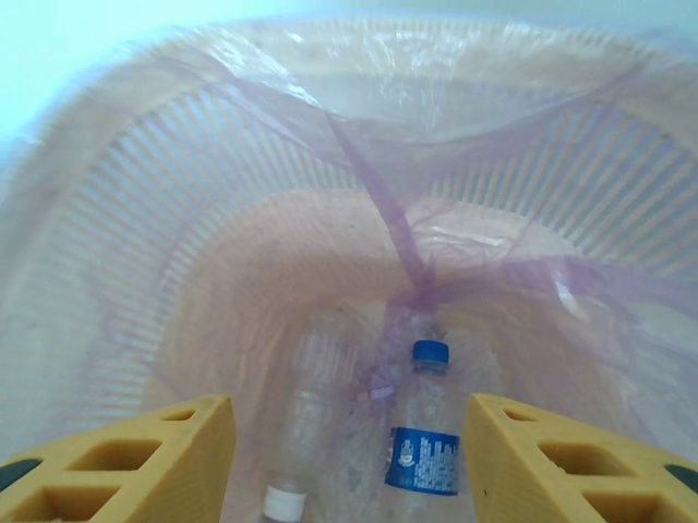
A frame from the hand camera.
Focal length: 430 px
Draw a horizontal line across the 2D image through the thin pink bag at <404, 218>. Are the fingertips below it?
yes
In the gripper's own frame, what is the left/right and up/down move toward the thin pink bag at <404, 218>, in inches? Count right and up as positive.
[+1.2, -0.8]
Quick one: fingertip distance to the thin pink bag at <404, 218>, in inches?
6.9
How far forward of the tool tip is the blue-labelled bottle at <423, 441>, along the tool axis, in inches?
6.0
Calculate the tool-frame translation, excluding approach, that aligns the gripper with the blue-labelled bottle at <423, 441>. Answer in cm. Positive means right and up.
[+5.4, -19.0]
